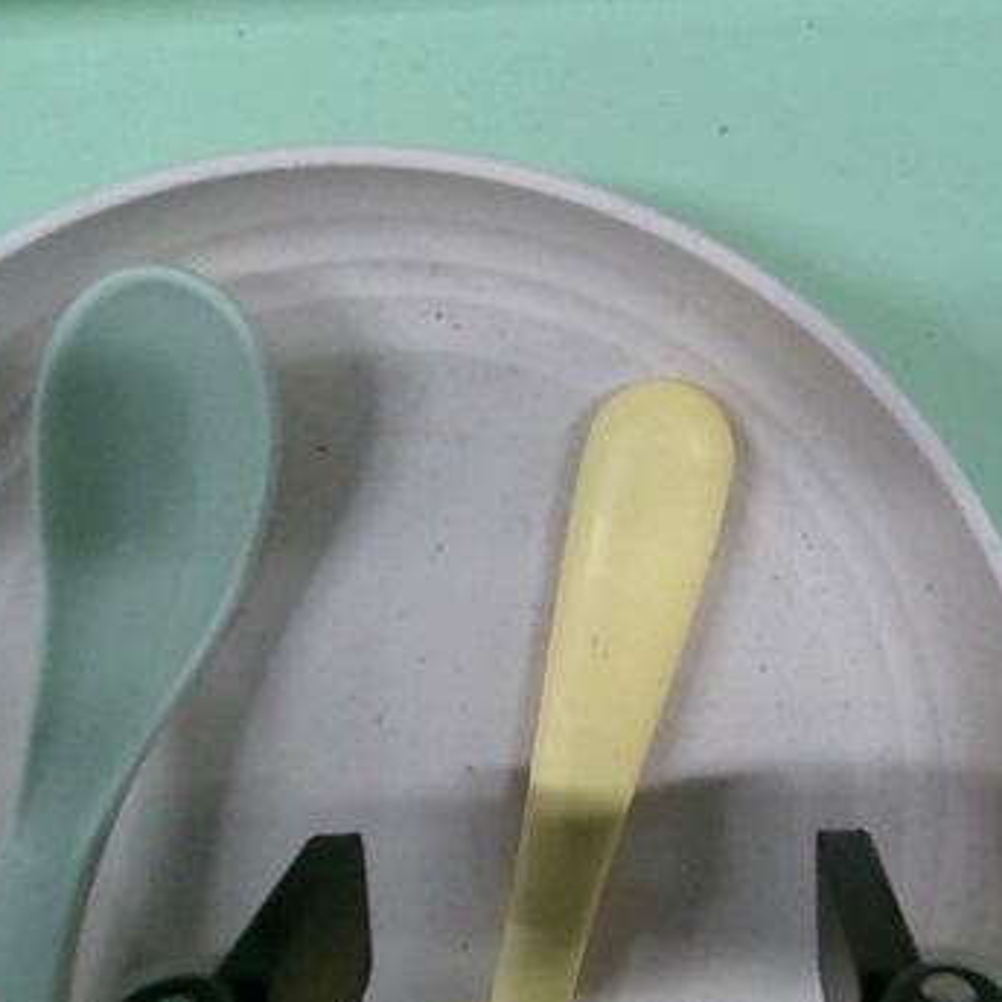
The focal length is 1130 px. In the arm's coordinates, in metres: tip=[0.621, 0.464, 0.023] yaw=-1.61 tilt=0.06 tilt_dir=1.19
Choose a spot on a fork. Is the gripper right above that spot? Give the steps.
Fork: at (598, 726)
Where the gripper would land: (598, 852)
Gap right in the image ≈ 0.000 m
Gap up in the image ≈ 0.019 m
Image right, in the arm's axes = (cos(yaw), sin(yaw)) = (cos(-1.61), sin(-1.61)) = (-0.039, -0.999)
Image up, in the arm's axes = (-sin(yaw), cos(yaw)) = (0.999, -0.039)
Move = gap right × image right + gap up × image up = 0.000 × (-0.039, -0.999) + 0.019 × (0.999, -0.039) = (0.019, -0.001) m
New position = tip + move = (0.621, 0.464) + (0.019, -0.001) = (0.640, 0.463) m
Distance to move = √(0.019² + (-0.001)²) = 0.019 m
Lined up (within 0.02 m)? 0.019 < 0.02, so yes
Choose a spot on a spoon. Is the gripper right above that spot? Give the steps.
Spoon: at (120, 581)
Where the gripper would land: (598, 852)
Gap right in the image ≈ -0.070 m
Gap up in the image ≈ 0.043 m
Image right, in the arm's axes = (cos(yaw), sin(yaw)) = (cos(-1.61), sin(-1.61)) = (-0.039, -0.999)
Image up, in the arm's axes = (-sin(yaw), cos(yaw)) = (0.999, -0.039)
Move = gap right × image right + gap up × image up = -0.070 × (-0.039, -0.999) + 0.043 × (0.999, -0.039) = (0.046, 0.068) m
New position = tip + move = (0.621, 0.464) + (0.046, 0.068) = (0.667, 0.532) m
Distance to move = √(0.046² + 0.068²) = 0.082 m
Lined up (within 0.02 m)? 0.082 ≥ 0.02, so no
